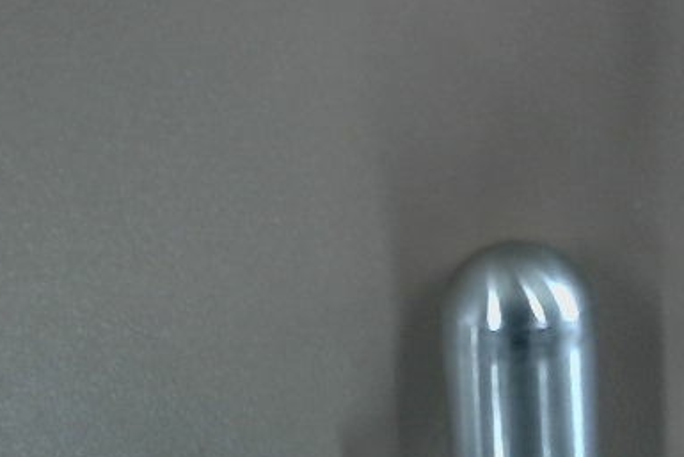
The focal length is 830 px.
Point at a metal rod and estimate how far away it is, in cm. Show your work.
Position in the image: (517, 310)
Endpoints: (452, 408), (592, 403)
Span in pixels = √((592 − 452)² + (408 − 403)²) = 140 px
Real span ≈ 2.3 cm
Distance = focal length × real span / span in pixels = 830 × 2.3 / 140 = 13.6 cm
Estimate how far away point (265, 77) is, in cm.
13.5
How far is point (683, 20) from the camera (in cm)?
13.0
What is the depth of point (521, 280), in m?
0.131
